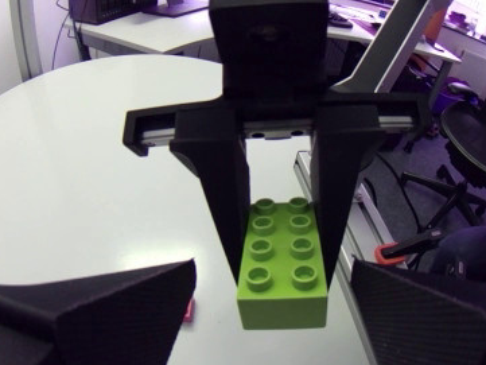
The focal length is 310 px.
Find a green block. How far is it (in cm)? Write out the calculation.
Location: (284, 259)
Opposite edges: (240, 265), (322, 262)
Apparent span = √((322 - 240)² + (265 - 262)²) = 82 px
Actual span ≈ 3.0 cm
Distance = focal length · actual span / apparent span = 310 · 3.0 / 82 = 11.3 cm
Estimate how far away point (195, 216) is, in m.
0.415
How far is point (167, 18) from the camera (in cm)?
107.8
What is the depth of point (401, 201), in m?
1.570
